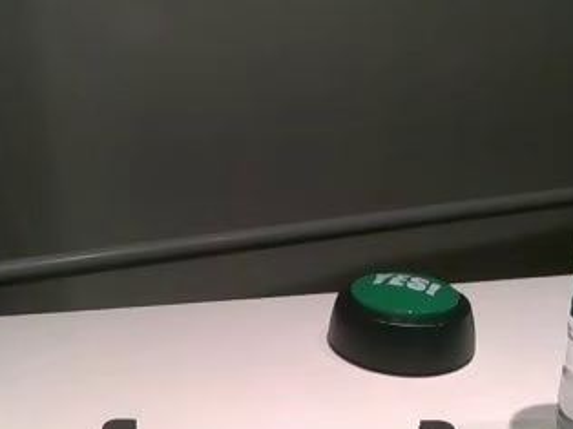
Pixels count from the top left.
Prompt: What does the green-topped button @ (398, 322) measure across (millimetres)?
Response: Side to side, the width of the green-topped button @ (398, 322) is about 78 millimetres.

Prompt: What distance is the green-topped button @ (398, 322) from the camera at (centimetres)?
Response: From the lens, the green-topped button @ (398, 322) is about 38.6 centimetres away.

